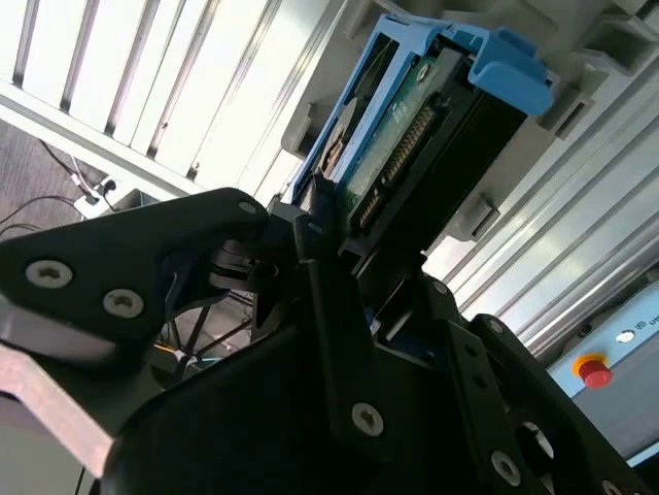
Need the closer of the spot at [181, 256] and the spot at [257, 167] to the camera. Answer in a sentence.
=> The nearer one is the spot at [181, 256].
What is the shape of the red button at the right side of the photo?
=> Round, like a short cylinder
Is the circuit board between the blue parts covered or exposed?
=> The circuit board is exposed.
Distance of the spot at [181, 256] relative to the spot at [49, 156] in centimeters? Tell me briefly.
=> Approximately 147.3 centimeters.
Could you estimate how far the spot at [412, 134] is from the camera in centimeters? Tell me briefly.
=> Maybe 11.1 centimeters.
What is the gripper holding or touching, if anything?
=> The gripper appears to be holding or touching a device with a blue frame, a black body and a green circuit board.
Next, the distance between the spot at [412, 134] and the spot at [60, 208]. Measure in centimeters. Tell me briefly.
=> roughly 155.9 centimeters
